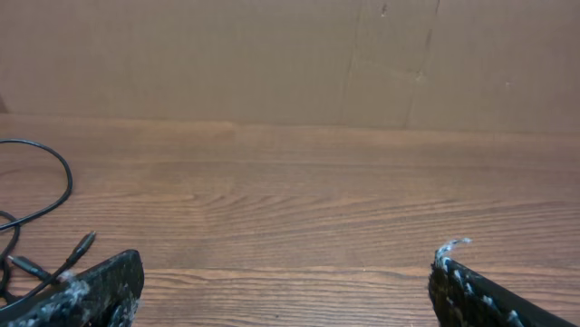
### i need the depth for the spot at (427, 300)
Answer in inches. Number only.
11.0

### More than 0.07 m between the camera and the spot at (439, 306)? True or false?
true

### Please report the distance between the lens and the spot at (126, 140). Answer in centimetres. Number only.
51.4

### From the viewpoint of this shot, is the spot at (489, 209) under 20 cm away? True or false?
false

